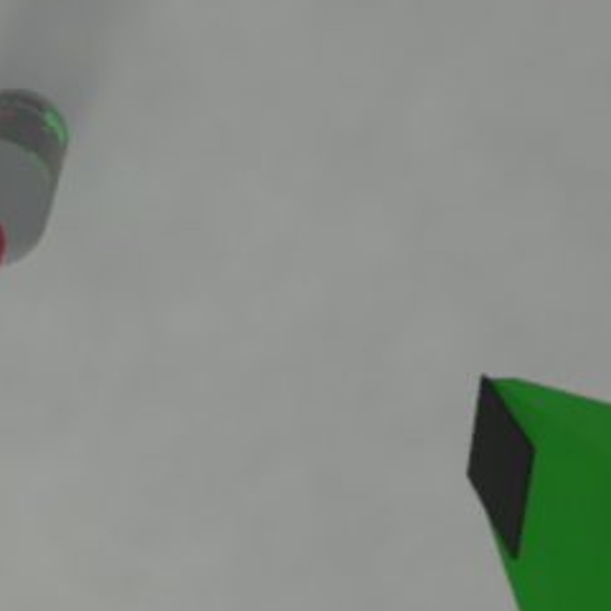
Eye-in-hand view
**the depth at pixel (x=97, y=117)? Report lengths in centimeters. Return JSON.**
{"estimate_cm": 59.3}

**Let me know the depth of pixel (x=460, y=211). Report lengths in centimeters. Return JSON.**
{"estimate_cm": 64.6}

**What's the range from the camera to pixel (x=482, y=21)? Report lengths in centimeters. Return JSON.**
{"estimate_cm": 60.2}

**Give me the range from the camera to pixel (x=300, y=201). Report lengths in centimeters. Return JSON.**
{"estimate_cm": 63.0}

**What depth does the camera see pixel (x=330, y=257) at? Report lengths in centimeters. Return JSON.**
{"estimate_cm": 64.6}

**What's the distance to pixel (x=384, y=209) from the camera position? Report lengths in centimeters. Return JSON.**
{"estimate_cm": 63.9}

